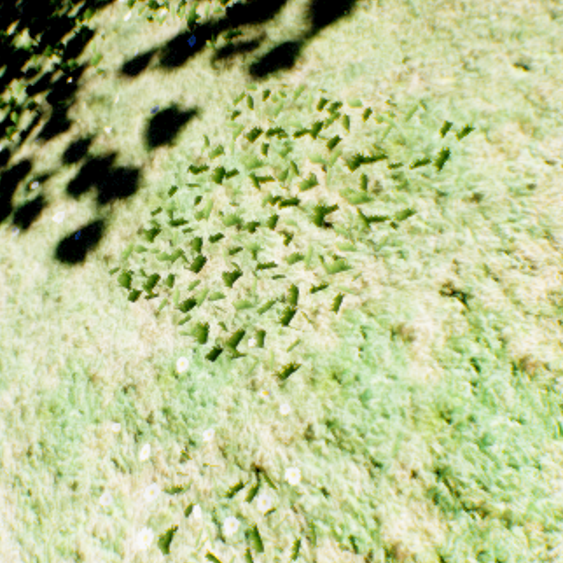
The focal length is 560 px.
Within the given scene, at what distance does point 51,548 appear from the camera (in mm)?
2762

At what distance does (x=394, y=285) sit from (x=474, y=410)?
622 millimetres

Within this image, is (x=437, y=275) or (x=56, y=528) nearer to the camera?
(x=437, y=275)

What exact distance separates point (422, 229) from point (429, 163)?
0.35m

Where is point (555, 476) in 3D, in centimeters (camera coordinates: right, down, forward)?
(86, 63, 197)

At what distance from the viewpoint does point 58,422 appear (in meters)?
3.11

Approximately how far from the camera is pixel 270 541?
233 cm

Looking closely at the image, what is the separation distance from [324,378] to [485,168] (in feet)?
3.78

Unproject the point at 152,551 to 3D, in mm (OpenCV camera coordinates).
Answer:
(-594, 1231, 2492)

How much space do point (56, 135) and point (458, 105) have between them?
10.3ft

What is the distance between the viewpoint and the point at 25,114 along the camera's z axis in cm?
485

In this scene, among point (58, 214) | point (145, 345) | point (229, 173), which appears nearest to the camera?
point (145, 345)

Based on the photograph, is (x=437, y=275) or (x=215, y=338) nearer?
(x=437, y=275)

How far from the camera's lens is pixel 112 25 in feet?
15.1

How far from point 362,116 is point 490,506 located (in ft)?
6.31

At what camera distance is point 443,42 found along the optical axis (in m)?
3.02

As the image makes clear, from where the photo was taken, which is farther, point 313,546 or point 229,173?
point 229,173

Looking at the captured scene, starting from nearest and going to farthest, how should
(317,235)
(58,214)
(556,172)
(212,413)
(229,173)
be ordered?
(556,172)
(212,413)
(317,235)
(229,173)
(58,214)

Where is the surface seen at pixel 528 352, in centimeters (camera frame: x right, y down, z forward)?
(87, 25, 218)

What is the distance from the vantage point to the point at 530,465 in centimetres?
201

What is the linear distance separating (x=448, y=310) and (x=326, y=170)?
1043 millimetres

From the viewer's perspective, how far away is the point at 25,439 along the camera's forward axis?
3.18 metres

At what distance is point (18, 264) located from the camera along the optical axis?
3.94 m
